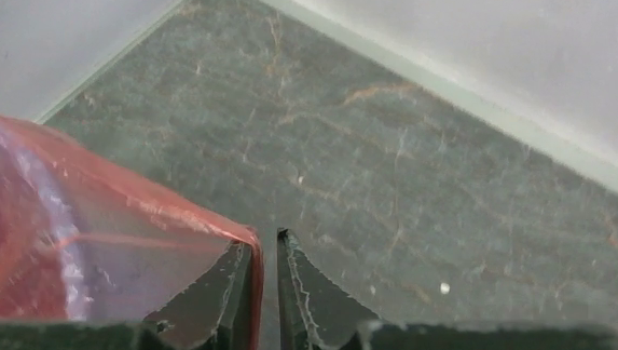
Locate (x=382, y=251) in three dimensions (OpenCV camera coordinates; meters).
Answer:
(0.060, 0.063, 0.393)

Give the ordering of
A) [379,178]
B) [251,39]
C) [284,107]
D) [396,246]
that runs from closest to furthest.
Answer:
[396,246] → [379,178] → [284,107] → [251,39]

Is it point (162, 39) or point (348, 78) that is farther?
point (162, 39)

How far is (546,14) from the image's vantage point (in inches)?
14.17

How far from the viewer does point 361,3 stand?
496mm

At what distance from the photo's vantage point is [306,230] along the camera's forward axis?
413 millimetres

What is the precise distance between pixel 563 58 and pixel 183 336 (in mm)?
391

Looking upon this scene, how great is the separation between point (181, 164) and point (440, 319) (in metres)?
0.283

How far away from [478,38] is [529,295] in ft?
0.715

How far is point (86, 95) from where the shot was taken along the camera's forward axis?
0.548 metres

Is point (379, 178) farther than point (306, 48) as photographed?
No

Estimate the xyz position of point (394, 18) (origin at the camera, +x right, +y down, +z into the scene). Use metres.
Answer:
(0.084, -0.156, 0.478)

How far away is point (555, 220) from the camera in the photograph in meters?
0.384

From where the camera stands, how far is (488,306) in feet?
1.178

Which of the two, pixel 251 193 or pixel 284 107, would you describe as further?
pixel 284 107

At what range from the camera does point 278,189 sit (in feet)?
1.440

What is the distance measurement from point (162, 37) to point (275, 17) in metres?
0.146

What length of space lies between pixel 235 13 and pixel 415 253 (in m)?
0.368

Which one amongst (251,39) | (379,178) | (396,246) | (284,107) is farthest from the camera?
(251,39)

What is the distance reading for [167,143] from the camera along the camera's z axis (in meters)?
0.489

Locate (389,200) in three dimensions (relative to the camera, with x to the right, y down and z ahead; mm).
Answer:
(70, 22, 415)

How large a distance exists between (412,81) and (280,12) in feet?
0.621

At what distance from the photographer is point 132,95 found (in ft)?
1.750
